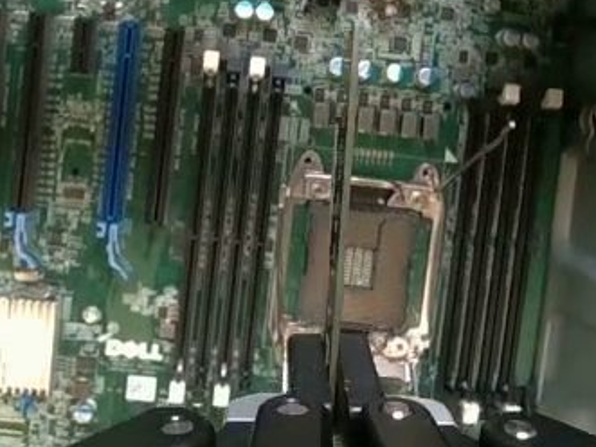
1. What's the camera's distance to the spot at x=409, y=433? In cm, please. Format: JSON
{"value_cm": 10.6}
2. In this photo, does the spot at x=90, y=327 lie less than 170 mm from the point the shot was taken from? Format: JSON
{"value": false}
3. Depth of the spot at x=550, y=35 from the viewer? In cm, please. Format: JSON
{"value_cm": 33.5}
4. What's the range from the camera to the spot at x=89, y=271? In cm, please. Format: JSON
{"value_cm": 32.9}
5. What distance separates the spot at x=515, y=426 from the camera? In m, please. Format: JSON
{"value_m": 0.108}
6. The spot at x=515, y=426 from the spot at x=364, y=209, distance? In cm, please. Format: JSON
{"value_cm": 23.2}
